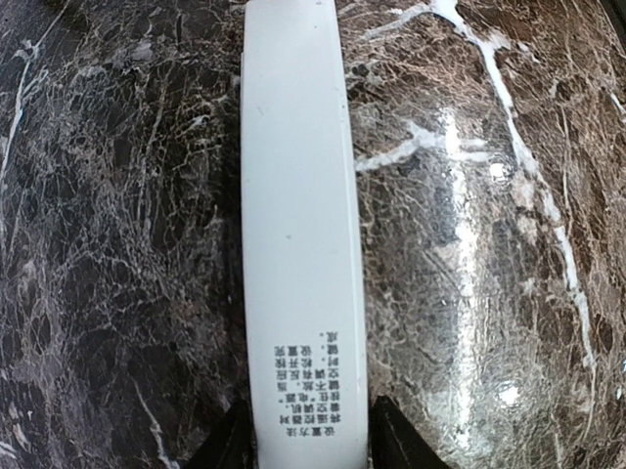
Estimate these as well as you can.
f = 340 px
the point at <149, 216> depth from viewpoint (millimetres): 112
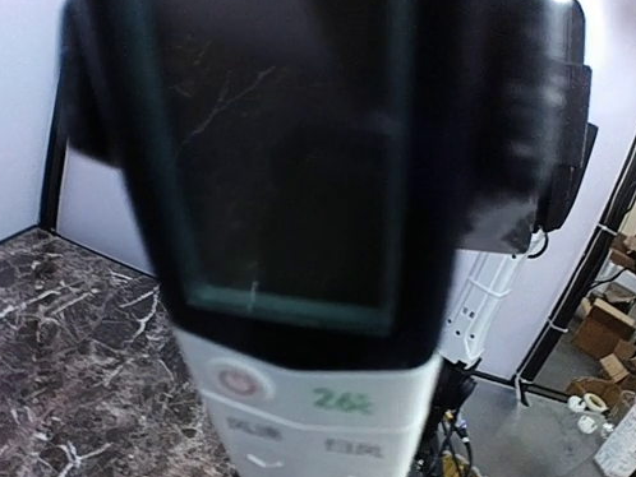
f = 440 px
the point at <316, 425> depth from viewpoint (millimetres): 53
